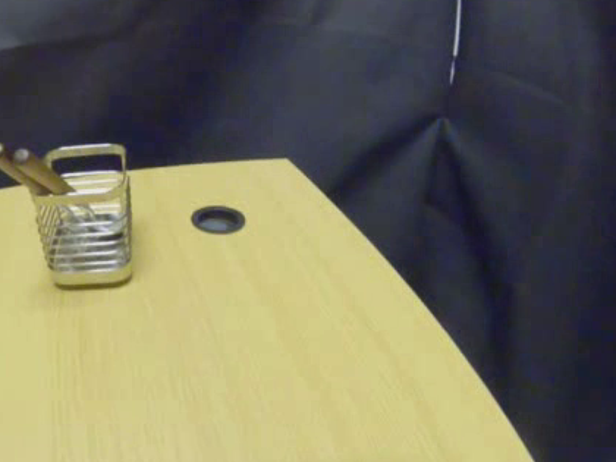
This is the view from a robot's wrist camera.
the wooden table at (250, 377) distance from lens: 12in.
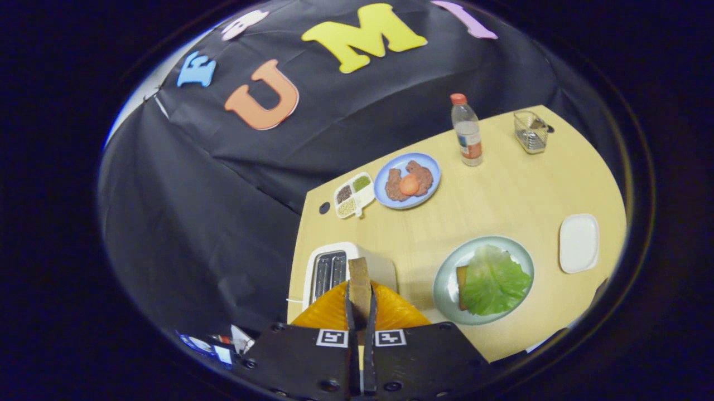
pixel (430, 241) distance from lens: 15in.
